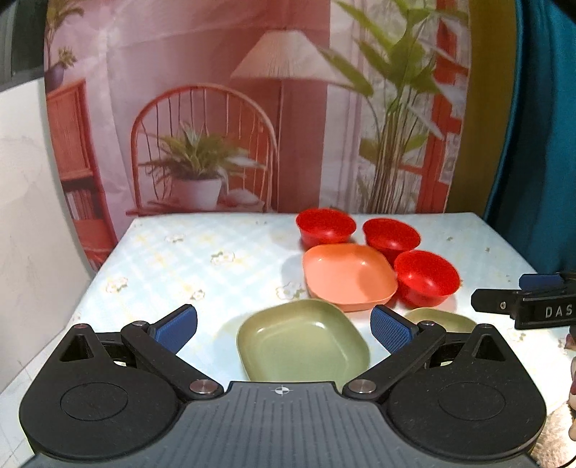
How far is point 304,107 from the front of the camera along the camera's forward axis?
575 mm

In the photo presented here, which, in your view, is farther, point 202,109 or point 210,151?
point 210,151

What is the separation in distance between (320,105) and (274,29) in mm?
218

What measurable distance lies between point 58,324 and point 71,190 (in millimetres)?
584

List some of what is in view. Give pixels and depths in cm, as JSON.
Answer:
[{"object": "orange square plate", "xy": [349, 275], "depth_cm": 44.3}, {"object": "table", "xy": [180, 259], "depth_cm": 48.3}, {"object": "printed backdrop", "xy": [252, 108], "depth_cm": 57.7}, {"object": "green square plate", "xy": [302, 340], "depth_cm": 33.3}]

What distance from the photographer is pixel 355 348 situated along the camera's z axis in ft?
1.00

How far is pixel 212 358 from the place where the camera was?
31.2 centimetres

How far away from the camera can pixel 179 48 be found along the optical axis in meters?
0.48

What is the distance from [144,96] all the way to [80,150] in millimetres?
280

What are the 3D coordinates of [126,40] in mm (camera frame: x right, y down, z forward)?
(-394, -514, 450)

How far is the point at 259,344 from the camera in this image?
324 mm

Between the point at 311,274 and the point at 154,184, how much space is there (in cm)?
52.6

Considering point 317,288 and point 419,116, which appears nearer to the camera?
point 317,288

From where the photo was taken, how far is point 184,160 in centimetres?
64.9

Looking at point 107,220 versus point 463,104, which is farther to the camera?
point 107,220

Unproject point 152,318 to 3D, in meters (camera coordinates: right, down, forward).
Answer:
(-0.193, 0.115, 0.358)

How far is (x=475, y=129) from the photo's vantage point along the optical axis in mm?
600

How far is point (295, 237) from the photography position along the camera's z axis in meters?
0.55
